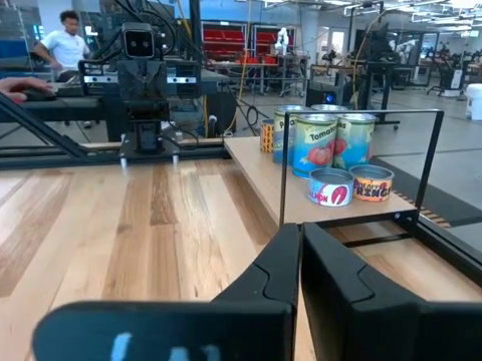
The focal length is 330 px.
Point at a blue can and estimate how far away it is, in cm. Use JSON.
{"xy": [351, 145], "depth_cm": 53.7}
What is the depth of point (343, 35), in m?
4.14
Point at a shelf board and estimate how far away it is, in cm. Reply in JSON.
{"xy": [262, 171], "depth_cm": 56.1}
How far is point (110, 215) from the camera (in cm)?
49.2
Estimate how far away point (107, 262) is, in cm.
38.6
